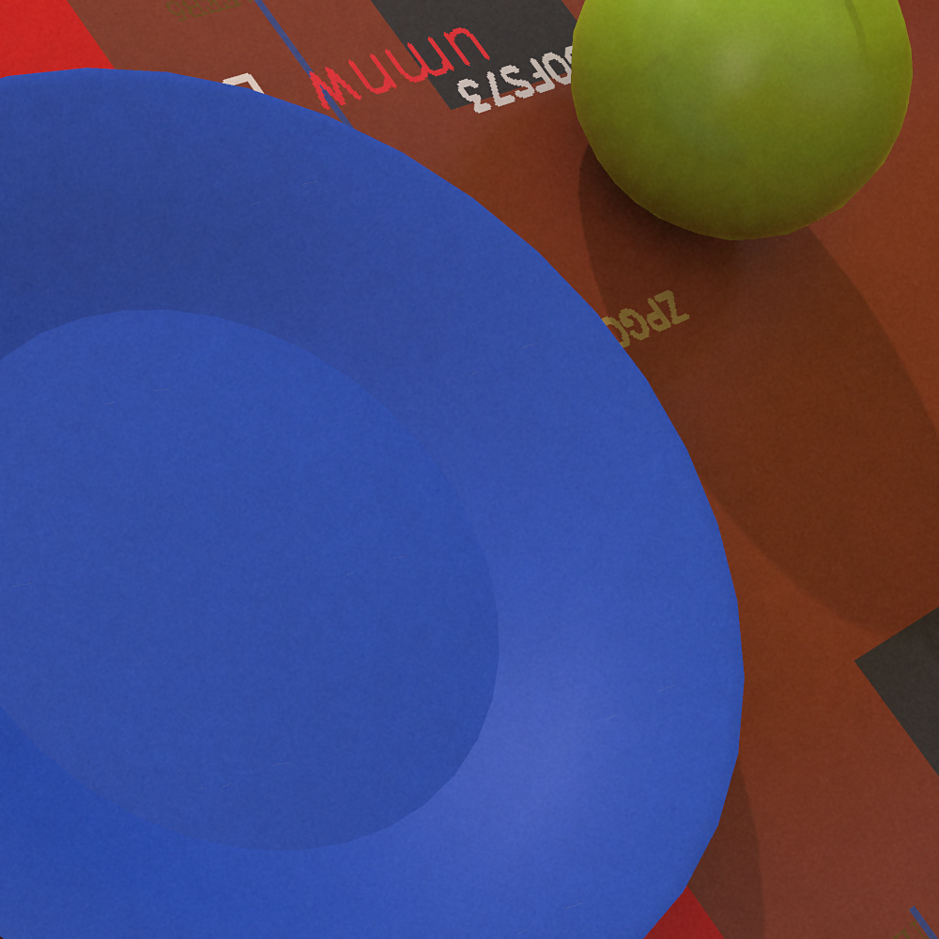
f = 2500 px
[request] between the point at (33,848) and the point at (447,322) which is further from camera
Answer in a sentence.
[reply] Out of the point at (33,848) and the point at (447,322), the one further from the camera is the point at (447,322).
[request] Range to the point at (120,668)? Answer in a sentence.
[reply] The estimated depth of the point at (120,668) from the camera is 421mm.
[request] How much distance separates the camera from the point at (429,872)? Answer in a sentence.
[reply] Looking through the camera, the point at (429,872) is about 424mm away.
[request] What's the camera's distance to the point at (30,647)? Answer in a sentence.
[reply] The estimated depth of the point at (30,647) from the camera is 414mm.
